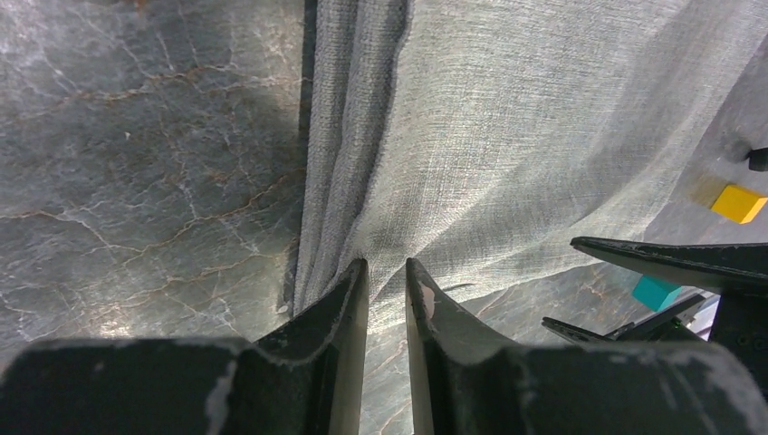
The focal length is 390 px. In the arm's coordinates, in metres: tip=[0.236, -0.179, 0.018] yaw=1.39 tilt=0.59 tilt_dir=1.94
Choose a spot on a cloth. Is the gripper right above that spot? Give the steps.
Cloth: pixel (513, 115)
Spot straight below the gripper: (374, 256)
Gap right in the image ~ 0.059 m
Gap up in the image ~ 0.048 m
Image right, in the arm's axes = (cos(yaw), sin(yaw)) = (cos(1.39), sin(1.39)) = (0.180, 0.984)
Image up, in the arm's axes = (-sin(yaw), cos(yaw)) = (-0.984, 0.180)
Move = gap right * image right + gap up * image up = 0.059 * (0.180, 0.984) + 0.048 * (-0.984, 0.180) = (-0.037, 0.067) m
Target = tip + move = (0.236, -0.179) + (-0.037, 0.067) = (0.199, -0.112) m
Length of the move = sqrt((-0.037)**2 + 0.067**2) = 0.077 m
Lined up (within 0.02 m)? 0.077 >= 0.02, so no
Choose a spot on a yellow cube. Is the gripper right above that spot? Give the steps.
Yellow cube: pixel (740, 203)
Spot straight below the gripper: (374, 256)
Gap right in the image ~ 0.350 m
Gap up in the image ~ -0.076 m (measured in the arm's xy plane; from this camera angle, the point appears above the landing spot)
Image right, in the arm's axes = (cos(yaw), sin(yaw)) = (cos(1.39), sin(1.39)) = (0.180, 0.984)
Image up, in the arm's axes = (-sin(yaw), cos(yaw)) = (-0.984, 0.180)
Move = gap right * image right + gap up * image up = 0.350 * (0.180, 0.984) + (-0.076) * (-0.984, 0.180) = (0.138, 0.331) m
Target = tip + move = (0.236, -0.179) + (0.138, 0.331) = (0.374, 0.152) m
Length of the move = sqrt(0.138**2 + 0.331**2) = 0.359 m
Lined up (within 0.02 m)? 0.359 >= 0.02, so no
